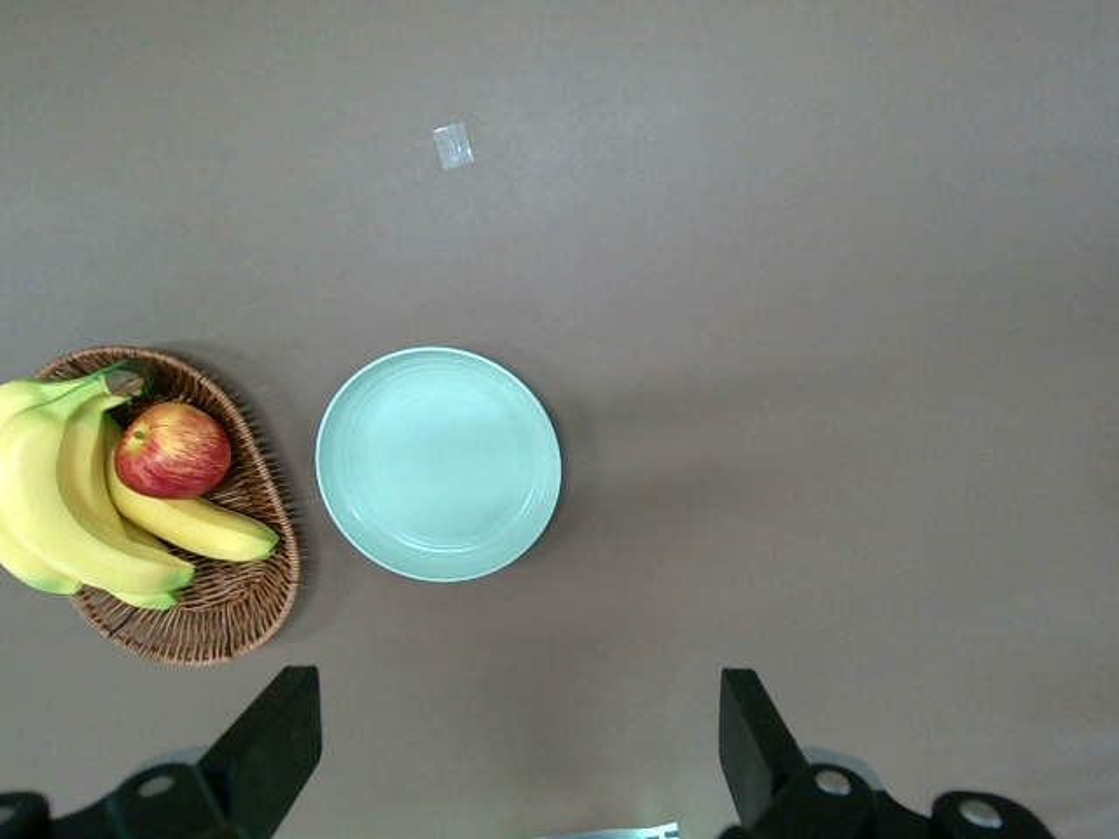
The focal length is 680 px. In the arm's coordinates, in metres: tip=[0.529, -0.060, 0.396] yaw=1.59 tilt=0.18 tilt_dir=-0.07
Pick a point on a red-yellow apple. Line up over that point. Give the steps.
Red-yellow apple: at (172, 453)
Where the gripper would land: (558, 374)
Gap right in the picture ≈ -0.285 m
Gap up in the picture ≈ -0.039 m
Picture right, in the arm's axes = (cos(yaw), sin(yaw)) = (cos(1.59), sin(1.59)) = (-0.019, 1.000)
Picture up, in the arm's axes = (-sin(yaw), cos(yaw)) = (-1.000, -0.019)
Move = gap right × picture right + gap up × picture up = -0.285 × (-0.019, 1.000) + (-0.039) × (-1.000, -0.019) = (0.044, -0.284) m
New position = tip + move = (0.529, -0.060) + (0.044, -0.284) = (0.573, -0.344) m
Distance to move = √(0.044² + (-0.284)²) = 0.287 m
Lined up already (within 0.02 m)? 0.287 ≥ 0.02, so no
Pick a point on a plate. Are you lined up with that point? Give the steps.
Plate: at (437, 450)
Where the gripper would land: (558, 374)
Gap right in the picture ≈ -0.101 m
Gap up in the picture ≈ -0.059 m
Picture right, in the arm's axes = (cos(yaw), sin(yaw)) = (cos(1.59), sin(1.59)) = (-0.019, 1.000)
Picture up, in the arm's axes = (-sin(yaw), cos(yaw)) = (-1.000, -0.019)
Move = gap right × picture right + gap up × picture up = -0.101 × (-0.019, 1.000) + (-0.059) × (-1.000, -0.019) = (0.061, -0.100) m
New position = tip + move = (0.529, -0.060) + (0.061, -0.100) = (0.590, -0.160) m
Distance to move = √(0.061² + (-0.100)²) = 0.117 m
Lined up (within 0.02 m)? 0.117 ≥ 0.02, so no
